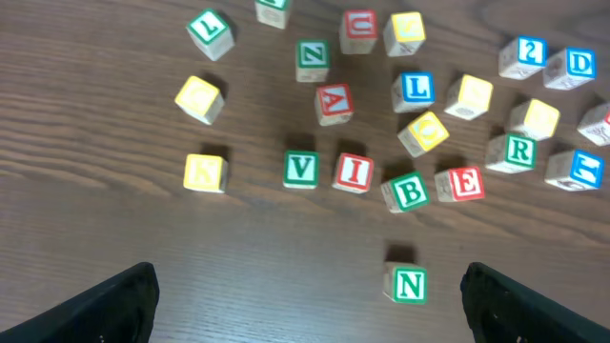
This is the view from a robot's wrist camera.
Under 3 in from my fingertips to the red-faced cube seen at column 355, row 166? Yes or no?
no

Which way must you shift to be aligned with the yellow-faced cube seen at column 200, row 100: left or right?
left

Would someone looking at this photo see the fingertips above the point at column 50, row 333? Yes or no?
yes

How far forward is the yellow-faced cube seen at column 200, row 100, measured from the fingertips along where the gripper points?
about 209 mm

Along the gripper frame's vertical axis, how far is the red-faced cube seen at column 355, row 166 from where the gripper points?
down 47 mm

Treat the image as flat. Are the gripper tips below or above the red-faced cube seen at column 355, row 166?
below

